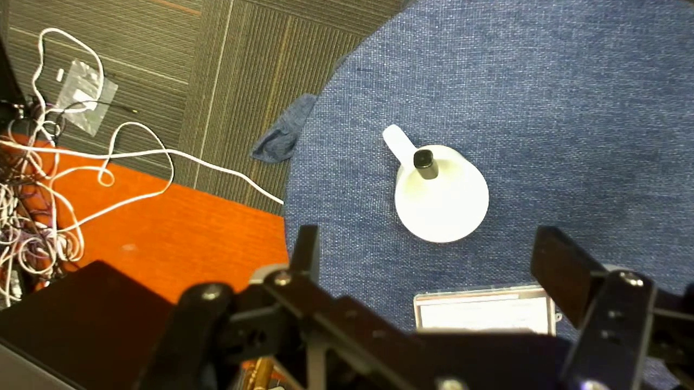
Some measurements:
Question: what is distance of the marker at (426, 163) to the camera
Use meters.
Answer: Around 0.347 m.

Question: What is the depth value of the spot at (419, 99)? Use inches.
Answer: Around 18.6 in.

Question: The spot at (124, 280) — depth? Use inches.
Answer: Around 53.8 in.

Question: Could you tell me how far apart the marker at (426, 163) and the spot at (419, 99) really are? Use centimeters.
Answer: Around 15.3 cm.

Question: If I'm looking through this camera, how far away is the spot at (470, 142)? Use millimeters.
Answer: Around 480 mm.

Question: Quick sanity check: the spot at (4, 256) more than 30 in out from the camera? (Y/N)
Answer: Y.

